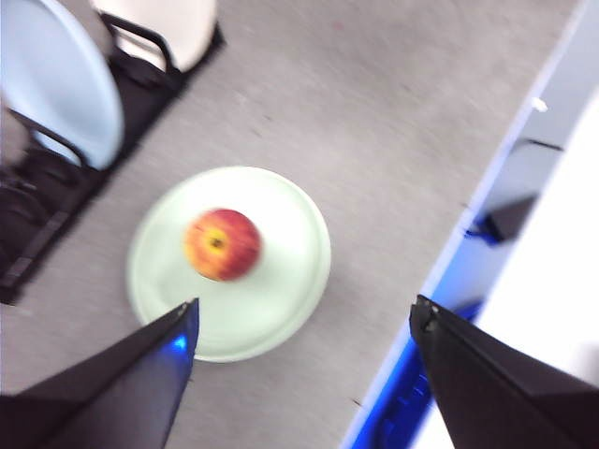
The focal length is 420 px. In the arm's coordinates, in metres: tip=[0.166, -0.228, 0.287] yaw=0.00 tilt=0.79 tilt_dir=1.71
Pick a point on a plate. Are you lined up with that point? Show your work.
Plate: pixel (281, 281)
Where the gripper would land if lowered straight down: (350, 381)
Error right in the image ~ -0.065 m
Error up in the image ~ 0.096 m
Image right, in the arm's axes = (cos(yaw), sin(yaw)) = (cos(0.00), sin(0.00)) = (1.000, 0.000)
Image up, in the arm's axes = (-sin(yaw), cos(yaw)) = (0.000, 1.000)
Move = error right * image right + error up * image up = -0.065 * (1.000, 0.000) + 0.096 * (0.000, 1.000) = (-0.065, 0.096) m
New position = tip + move = (0.166, -0.228) + (-0.065, 0.096) = (0.101, -0.132) m
Length of the move = sqrt((-0.065)**2 + 0.096**2) = 0.116 m
Lined up (within 0.02 m)? 0.116 >= 0.02, so no
